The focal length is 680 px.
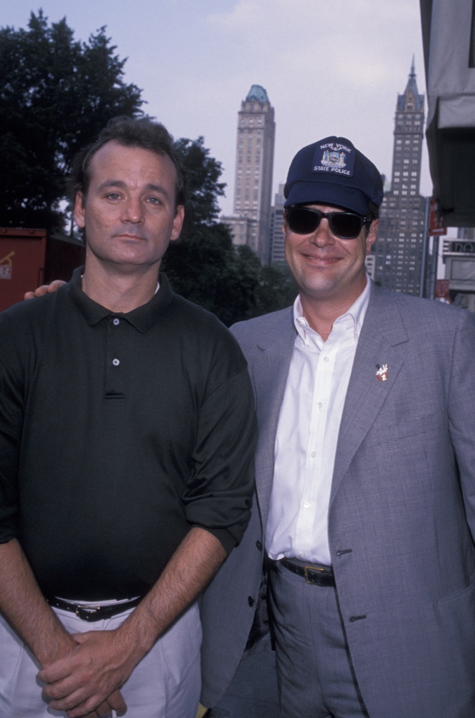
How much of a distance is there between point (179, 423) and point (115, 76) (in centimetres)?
3094

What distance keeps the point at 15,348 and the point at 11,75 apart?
3001 centimetres

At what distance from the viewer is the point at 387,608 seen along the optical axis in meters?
2.32

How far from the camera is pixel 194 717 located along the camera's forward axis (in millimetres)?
2432

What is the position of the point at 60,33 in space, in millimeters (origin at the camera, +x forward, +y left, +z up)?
(30266, 7950, 14573)

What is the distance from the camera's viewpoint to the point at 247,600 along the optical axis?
2588 millimetres

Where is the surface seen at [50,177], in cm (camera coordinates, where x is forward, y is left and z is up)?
(2820, 781, 758)

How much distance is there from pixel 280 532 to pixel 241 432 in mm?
487

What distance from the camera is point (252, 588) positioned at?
8.50 ft

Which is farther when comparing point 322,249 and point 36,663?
point 322,249

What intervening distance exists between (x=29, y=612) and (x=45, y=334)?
2.85ft

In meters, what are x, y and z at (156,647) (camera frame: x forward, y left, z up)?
(2.24, 0.27, -0.96)

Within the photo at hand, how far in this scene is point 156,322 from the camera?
7.57ft

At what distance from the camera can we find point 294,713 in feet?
8.64

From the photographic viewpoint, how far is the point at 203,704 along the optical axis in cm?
258

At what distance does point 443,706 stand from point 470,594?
0.38 meters

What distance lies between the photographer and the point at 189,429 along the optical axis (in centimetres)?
223

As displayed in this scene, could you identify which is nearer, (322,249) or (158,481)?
(158,481)

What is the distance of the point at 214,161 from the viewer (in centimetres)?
4134

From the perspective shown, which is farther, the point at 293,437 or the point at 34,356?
the point at 293,437

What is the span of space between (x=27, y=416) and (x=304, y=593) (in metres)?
1.18
